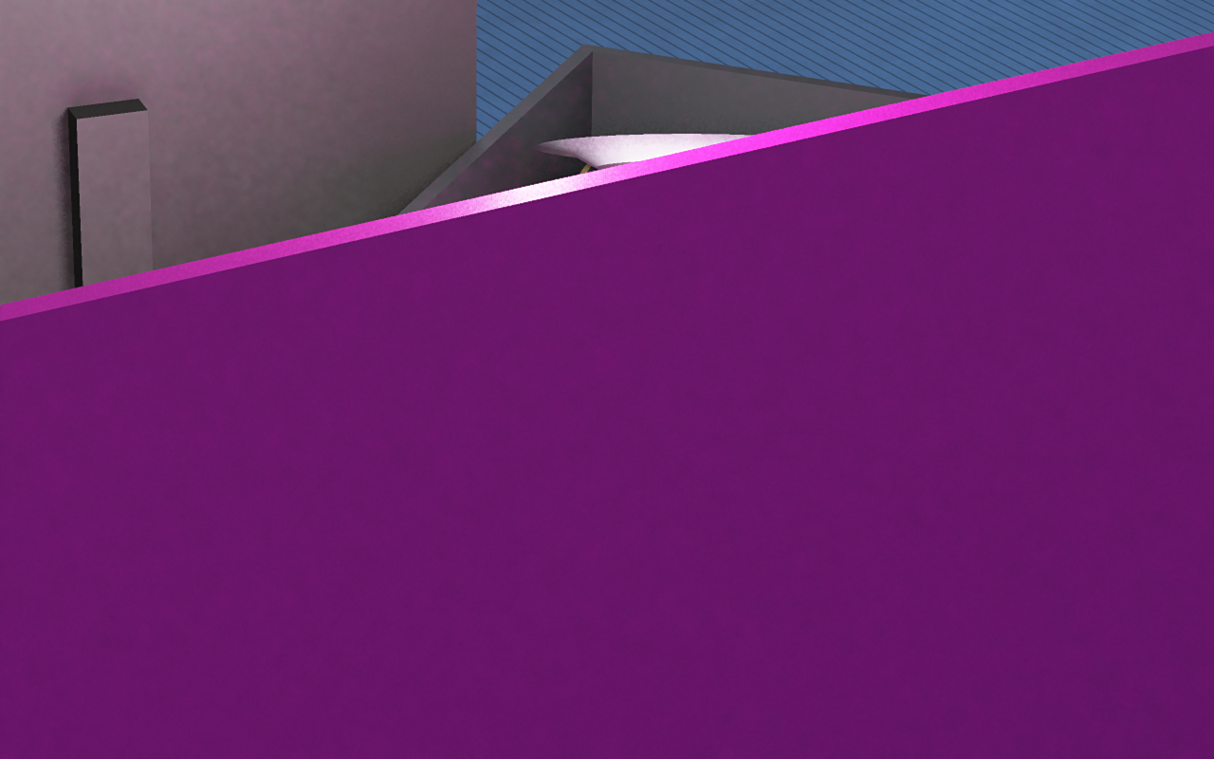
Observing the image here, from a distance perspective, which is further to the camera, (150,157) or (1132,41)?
(1132,41)

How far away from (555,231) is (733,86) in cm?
97.1

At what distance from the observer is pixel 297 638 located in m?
2.737

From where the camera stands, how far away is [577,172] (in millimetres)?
3723

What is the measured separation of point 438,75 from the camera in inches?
138.86

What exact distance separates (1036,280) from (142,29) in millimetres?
806

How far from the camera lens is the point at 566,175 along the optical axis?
3700 millimetres

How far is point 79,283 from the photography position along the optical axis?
3468mm

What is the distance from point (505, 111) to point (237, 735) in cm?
379.6

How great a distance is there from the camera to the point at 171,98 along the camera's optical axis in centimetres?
345.1

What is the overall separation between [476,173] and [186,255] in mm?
232

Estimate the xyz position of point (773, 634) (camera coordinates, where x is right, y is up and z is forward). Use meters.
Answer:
(0.107, -0.164, 2.943)

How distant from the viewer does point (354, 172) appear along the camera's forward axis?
3.534m

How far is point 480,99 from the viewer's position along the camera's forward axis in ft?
21.422

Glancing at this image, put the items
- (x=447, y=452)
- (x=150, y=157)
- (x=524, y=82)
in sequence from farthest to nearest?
(x=524, y=82), (x=150, y=157), (x=447, y=452)

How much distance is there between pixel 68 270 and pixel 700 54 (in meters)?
3.294

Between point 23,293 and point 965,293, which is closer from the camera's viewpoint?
point 965,293

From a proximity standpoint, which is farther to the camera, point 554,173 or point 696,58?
point 696,58

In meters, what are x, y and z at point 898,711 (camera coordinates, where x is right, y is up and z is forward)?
(0.193, -0.220, 3.029)

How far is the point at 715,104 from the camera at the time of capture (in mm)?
3690

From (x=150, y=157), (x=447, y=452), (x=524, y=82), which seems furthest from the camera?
(x=524, y=82)

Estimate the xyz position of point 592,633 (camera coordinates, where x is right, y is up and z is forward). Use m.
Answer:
(-0.009, -0.159, 2.860)

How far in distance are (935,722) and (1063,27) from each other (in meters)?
3.875
